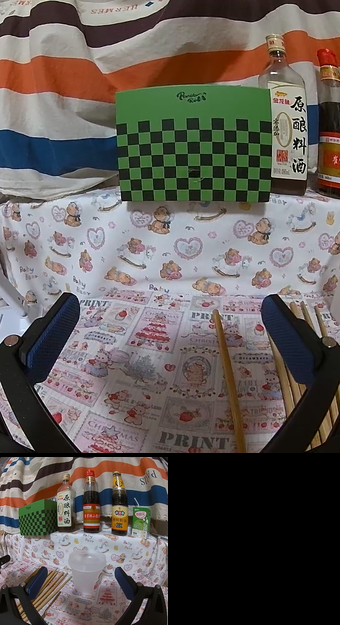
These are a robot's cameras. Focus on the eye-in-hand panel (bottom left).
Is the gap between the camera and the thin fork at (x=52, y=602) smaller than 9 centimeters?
no

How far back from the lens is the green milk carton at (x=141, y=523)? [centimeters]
approximately 21.4 centimeters

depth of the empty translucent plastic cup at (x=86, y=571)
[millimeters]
approximately 156 millimeters

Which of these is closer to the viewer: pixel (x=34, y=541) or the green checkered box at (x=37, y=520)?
the green checkered box at (x=37, y=520)

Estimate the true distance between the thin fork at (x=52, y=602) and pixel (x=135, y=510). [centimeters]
approximately 38.1 centimeters

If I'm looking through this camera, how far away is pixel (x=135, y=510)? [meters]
approximately 0.225 meters

